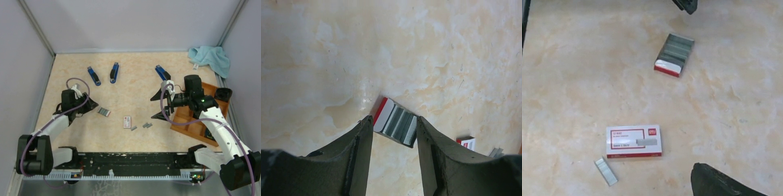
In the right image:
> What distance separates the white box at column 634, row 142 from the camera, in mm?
394 millimetres
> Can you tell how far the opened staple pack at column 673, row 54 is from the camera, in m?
0.46 metres
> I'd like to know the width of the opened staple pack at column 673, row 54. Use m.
0.04 metres
